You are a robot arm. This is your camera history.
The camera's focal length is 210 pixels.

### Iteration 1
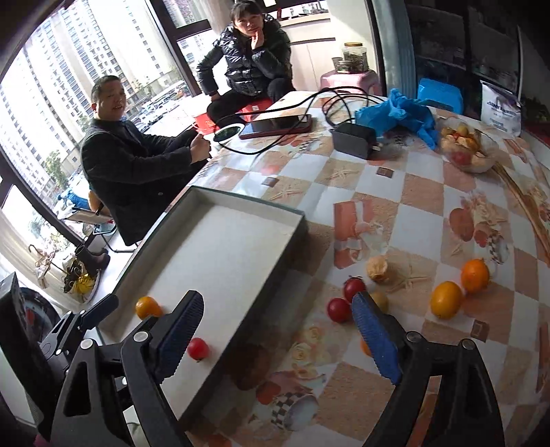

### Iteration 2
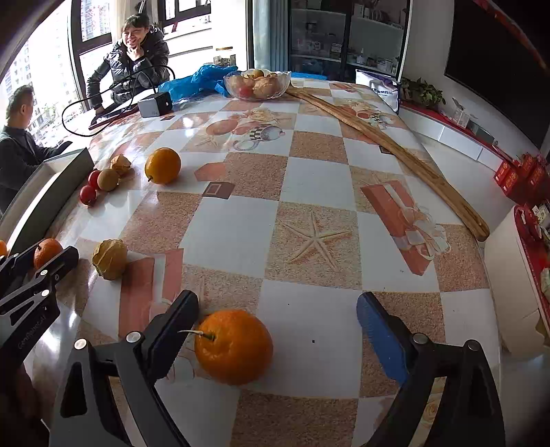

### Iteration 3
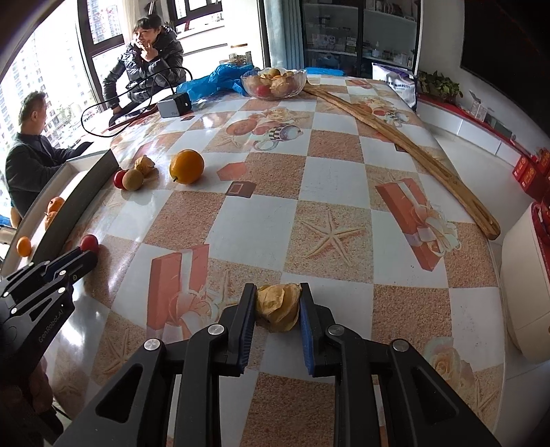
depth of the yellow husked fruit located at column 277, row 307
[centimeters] 9.7 cm
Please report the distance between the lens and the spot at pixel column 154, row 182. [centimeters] 21.1 cm
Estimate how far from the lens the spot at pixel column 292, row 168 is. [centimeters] 20.2 cm
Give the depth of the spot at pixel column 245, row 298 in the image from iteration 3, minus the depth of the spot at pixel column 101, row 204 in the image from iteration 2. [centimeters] -6.9 cm
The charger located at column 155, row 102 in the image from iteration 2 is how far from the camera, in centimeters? 28.8 cm
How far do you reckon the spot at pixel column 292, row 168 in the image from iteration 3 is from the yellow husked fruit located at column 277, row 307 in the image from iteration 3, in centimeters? 14.6 cm
